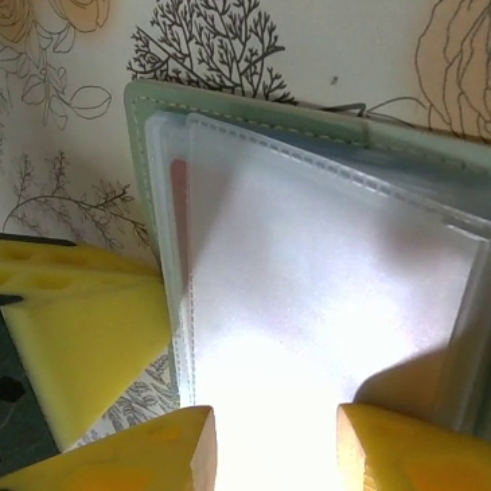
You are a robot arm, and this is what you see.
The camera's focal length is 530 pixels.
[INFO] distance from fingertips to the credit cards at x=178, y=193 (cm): 4.8
